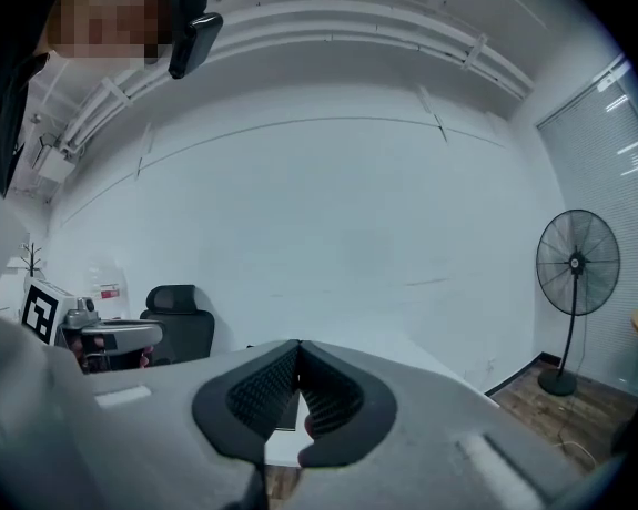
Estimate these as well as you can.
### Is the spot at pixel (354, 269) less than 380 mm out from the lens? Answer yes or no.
no

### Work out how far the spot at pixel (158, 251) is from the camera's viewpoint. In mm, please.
849 mm

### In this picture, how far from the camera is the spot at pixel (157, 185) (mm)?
891 mm

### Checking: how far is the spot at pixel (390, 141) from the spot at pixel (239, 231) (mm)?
1091 mm

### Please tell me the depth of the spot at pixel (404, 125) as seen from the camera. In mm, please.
964 mm

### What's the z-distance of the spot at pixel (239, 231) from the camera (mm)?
870 mm

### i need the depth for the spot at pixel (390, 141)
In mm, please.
945 mm

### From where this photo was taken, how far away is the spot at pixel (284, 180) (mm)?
902 mm

